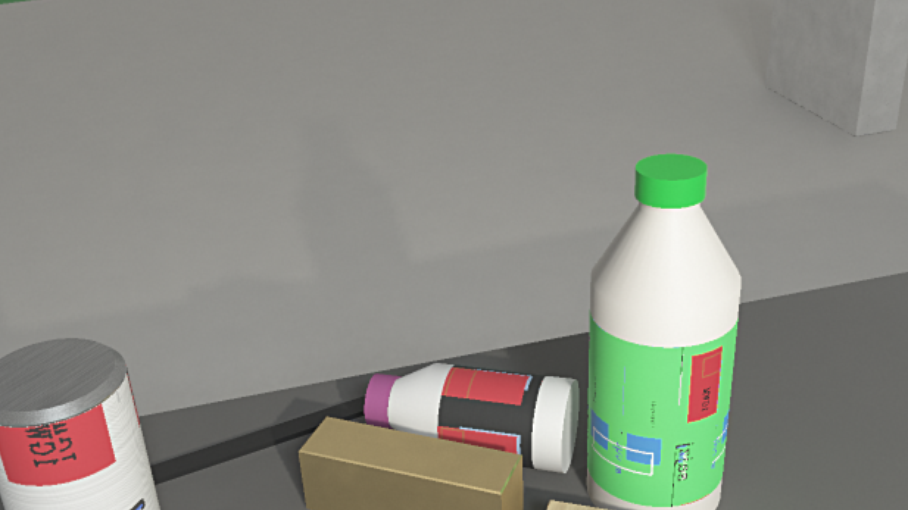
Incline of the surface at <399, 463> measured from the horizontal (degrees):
2 deg
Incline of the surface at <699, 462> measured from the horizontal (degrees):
90 deg
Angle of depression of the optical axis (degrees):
27 deg
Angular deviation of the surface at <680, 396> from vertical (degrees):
0 deg
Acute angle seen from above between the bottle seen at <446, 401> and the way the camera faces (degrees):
73 deg
